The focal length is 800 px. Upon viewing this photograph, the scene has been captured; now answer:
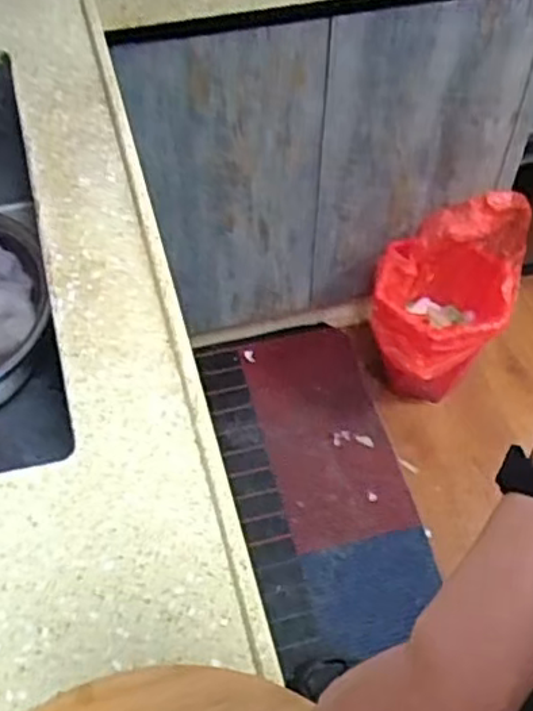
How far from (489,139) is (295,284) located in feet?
1.525

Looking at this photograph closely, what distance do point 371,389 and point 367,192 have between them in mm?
447

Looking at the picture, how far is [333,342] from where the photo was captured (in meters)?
1.835

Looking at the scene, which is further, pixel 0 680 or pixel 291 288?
pixel 291 288

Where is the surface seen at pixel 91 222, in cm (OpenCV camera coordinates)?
(-17.2, -12.9, 80.5)

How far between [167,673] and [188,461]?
17.4 centimetres

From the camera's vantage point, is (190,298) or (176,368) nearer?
(176,368)

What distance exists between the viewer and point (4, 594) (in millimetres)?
572

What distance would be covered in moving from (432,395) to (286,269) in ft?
1.401

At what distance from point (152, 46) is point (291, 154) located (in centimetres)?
34.4

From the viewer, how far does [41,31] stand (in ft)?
3.268

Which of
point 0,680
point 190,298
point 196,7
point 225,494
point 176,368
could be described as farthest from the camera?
point 190,298

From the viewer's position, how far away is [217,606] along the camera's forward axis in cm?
56.7

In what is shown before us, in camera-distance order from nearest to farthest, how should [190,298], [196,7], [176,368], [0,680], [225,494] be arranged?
[0,680] < [225,494] < [176,368] < [196,7] < [190,298]

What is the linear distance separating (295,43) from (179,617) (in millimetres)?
927

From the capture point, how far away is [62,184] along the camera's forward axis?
836 millimetres

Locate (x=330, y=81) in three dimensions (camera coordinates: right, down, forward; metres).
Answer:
(0.104, -0.433, 1.313)

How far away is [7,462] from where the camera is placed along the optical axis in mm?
901

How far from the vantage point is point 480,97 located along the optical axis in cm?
142.7

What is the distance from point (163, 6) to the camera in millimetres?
1086

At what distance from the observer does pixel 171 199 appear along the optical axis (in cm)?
140.4

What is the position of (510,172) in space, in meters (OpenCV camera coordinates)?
(0.475, -0.352, 1.576)

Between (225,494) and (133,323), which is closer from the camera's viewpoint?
(225,494)
